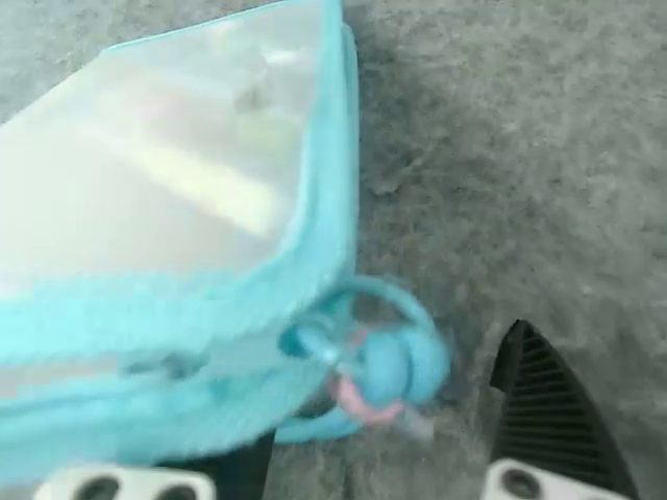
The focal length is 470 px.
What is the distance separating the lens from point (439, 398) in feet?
0.50

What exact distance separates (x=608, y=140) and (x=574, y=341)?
0.237ft

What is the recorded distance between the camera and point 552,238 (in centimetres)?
15.9

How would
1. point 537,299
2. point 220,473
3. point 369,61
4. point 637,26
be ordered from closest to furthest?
point 220,473 < point 537,299 < point 637,26 < point 369,61

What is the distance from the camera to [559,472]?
7.9 cm

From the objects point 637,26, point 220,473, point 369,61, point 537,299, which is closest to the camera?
point 220,473

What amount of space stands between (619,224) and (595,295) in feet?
0.08

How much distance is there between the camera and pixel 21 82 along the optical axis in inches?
11.48

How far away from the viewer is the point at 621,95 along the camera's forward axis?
16.9 centimetres

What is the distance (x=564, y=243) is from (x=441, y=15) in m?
0.12

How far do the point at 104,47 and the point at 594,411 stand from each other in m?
0.30

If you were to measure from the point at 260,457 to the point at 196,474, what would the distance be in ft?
0.05

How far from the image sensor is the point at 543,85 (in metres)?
0.18

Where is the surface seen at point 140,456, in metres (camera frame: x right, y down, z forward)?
(-0.032, 0.033, 0.075)

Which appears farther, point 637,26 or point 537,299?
point 637,26

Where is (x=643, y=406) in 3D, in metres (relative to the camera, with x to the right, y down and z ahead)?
(0.085, 0.045, 0.134)

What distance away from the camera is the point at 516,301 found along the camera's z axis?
15.5cm

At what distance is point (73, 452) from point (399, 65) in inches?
7.24

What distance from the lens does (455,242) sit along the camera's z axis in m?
0.17

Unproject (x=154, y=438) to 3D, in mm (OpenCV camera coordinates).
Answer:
(-31, 31, 77)

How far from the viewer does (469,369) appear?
0.15 meters

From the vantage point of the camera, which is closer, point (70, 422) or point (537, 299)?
point (70, 422)
